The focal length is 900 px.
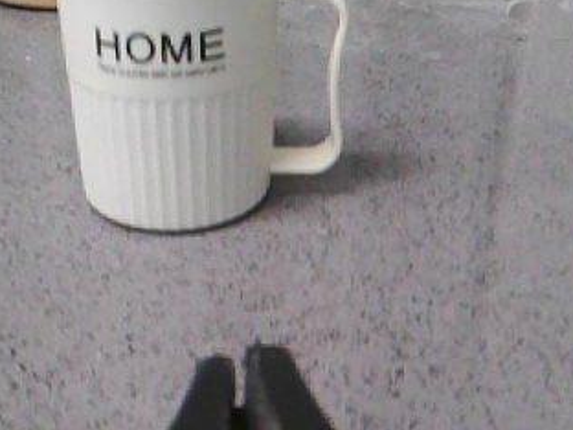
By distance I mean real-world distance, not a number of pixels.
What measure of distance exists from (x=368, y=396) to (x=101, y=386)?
0.078m

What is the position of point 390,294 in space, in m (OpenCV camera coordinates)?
(0.035, 0.027, 0.310)

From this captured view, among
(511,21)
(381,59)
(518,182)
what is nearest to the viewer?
(518,182)

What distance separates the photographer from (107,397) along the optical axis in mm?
263

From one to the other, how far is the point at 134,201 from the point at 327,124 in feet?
0.418

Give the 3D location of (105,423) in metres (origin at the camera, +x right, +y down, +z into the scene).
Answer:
(-0.051, 0.058, 0.254)

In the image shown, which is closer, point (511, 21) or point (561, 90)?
point (561, 90)

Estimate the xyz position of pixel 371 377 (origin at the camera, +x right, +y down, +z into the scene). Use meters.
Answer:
(0.025, 0.048, 0.273)

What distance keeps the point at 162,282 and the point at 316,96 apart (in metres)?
0.176

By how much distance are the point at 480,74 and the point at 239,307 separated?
24.5 centimetres

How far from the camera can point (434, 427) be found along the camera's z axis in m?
0.256

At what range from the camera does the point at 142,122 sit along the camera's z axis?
1.035 feet

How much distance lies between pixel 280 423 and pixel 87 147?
25.7 centimetres

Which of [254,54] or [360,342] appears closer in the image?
[360,342]

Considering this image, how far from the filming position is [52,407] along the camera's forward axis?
0.849 ft

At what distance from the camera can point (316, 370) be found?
0.276m

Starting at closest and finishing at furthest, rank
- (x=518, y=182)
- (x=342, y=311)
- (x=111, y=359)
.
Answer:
(x=111, y=359), (x=342, y=311), (x=518, y=182)

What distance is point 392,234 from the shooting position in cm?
34.3

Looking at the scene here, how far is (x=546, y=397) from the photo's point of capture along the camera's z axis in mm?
267

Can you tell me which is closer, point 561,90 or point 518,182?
point 518,182

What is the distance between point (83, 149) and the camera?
1.110 ft

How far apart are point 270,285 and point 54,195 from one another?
109mm

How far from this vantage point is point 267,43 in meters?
0.322
